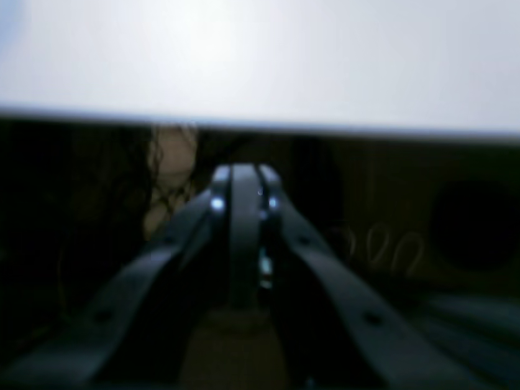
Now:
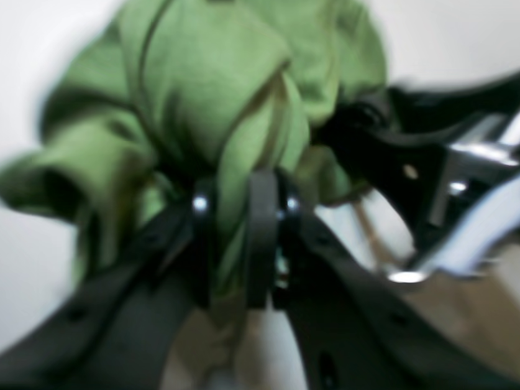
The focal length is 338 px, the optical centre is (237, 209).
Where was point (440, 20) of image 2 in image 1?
out of view
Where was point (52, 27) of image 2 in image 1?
out of view
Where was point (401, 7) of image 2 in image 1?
out of view
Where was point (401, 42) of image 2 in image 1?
out of view
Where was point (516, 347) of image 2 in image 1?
out of view
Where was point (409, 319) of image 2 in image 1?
on the gripper
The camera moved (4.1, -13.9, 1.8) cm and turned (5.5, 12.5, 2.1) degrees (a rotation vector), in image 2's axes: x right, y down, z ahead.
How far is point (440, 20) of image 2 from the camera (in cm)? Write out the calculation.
In image 1: out of view, so can't triangulate
Estimated depth ≈ 24.5 cm
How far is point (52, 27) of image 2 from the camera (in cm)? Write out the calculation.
In image 1: out of view, so can't triangulate
Estimated depth ≈ 18.4 cm
